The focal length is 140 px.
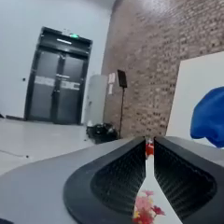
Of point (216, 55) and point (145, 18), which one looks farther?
point (145, 18)

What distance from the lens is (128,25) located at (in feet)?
11.567

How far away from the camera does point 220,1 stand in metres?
1.089

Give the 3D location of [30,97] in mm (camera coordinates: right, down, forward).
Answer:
(-2732, -354, 4699)

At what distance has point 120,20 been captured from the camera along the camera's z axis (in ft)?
13.570

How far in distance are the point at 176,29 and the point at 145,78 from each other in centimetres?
114.6

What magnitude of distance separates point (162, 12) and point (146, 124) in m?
2.257

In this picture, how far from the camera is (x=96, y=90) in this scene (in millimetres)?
4566

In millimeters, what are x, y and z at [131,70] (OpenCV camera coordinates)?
(449, -955, 3187)

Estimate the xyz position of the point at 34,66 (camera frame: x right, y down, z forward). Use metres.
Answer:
(-2.689, -1.359, 4.562)

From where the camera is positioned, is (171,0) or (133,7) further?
(133,7)

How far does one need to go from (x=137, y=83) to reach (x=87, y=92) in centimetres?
277.1

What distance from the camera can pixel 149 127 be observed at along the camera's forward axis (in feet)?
8.362

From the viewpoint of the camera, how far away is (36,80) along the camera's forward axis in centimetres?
469.5

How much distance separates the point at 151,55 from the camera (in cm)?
250.9

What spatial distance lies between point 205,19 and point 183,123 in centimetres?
149.0

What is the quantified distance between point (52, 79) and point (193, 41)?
4.624 m

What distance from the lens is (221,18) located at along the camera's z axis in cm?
113.5

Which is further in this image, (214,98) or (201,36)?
(201,36)

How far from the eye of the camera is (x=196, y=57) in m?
1.534

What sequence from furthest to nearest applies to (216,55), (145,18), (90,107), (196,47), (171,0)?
(90,107) → (145,18) → (171,0) → (196,47) → (216,55)

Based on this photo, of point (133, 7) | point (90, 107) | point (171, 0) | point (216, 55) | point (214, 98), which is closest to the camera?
point (214, 98)

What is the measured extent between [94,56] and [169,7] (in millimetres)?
3638
